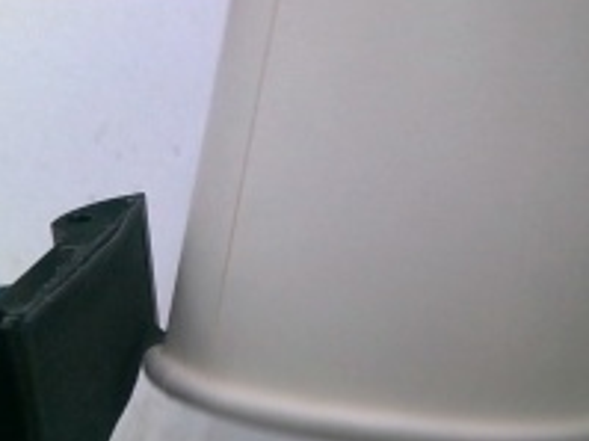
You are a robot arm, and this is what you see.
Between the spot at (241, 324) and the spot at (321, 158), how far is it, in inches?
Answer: Best guess: 1.0 in.
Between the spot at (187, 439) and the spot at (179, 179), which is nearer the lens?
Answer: Looks like the spot at (187, 439).
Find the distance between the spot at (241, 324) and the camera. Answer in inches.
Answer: Approximately 3.4 in.
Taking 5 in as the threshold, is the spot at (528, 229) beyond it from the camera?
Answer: nope
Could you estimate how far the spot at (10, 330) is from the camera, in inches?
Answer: Looks like 2.7 in.
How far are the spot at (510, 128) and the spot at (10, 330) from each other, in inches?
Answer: About 2.5 in apart.
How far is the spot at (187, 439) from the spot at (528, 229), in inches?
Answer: The distance is about 5.6 in.
